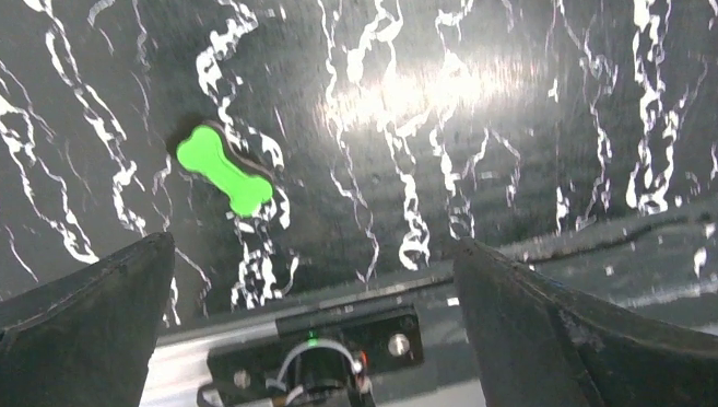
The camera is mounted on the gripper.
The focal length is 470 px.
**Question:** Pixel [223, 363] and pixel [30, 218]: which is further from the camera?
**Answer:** pixel [223, 363]

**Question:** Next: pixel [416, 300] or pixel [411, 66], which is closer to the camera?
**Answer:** pixel [411, 66]

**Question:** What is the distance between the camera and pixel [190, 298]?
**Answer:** ~40.2 centimeters

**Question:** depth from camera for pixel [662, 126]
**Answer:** ~41.1 centimeters

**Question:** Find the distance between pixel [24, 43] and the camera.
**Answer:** ~29.8 centimeters

